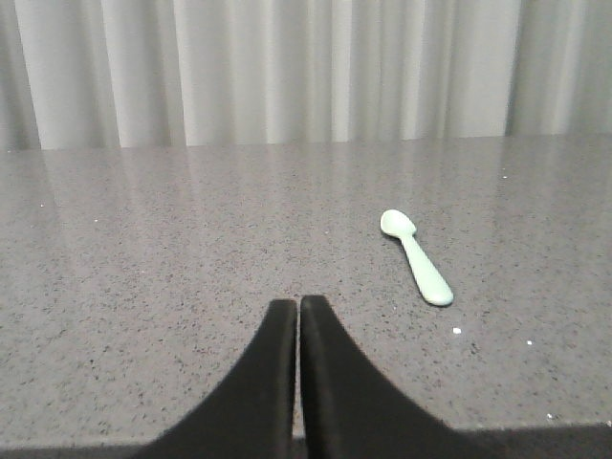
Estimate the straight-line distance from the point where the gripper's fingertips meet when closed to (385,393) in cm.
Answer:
4.8

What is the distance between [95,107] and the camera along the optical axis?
0.859 meters

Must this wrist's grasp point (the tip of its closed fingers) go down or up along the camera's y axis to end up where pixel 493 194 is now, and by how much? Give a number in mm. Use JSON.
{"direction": "up", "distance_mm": 47}

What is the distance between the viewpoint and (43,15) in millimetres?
772

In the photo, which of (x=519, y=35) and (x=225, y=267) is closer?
(x=225, y=267)

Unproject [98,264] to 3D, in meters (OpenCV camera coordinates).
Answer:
(-0.174, 0.049, 0.418)

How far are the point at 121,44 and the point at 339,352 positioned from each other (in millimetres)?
815

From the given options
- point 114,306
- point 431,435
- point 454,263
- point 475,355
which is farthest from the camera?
point 454,263

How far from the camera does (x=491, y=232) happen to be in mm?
460

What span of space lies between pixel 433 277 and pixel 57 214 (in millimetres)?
413

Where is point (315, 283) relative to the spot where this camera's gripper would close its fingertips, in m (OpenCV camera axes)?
(0.015, 0.030, 0.257)

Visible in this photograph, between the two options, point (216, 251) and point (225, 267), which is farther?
point (216, 251)

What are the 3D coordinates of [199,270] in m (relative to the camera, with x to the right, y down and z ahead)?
(-0.082, 0.053, 0.404)

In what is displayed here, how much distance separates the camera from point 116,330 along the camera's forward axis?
326 millimetres

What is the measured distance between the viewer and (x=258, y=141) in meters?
0.865

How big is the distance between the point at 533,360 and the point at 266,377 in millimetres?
262

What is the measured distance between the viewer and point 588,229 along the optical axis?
0.461 meters

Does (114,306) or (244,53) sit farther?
(244,53)

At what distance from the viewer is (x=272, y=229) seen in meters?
0.481

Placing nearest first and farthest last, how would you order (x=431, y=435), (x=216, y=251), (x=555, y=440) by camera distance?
(x=431, y=435) < (x=555, y=440) < (x=216, y=251)

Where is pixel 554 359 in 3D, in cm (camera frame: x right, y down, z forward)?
(15.6, 9.1, 28.8)

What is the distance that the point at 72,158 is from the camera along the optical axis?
769 millimetres

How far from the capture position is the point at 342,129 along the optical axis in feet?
2.758

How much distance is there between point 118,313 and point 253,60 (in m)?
0.584

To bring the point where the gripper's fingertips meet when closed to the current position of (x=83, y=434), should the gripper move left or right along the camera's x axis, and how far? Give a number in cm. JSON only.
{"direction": "left", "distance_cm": 10.9}

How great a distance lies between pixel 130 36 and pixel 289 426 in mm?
835

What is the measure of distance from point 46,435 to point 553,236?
17.02 inches
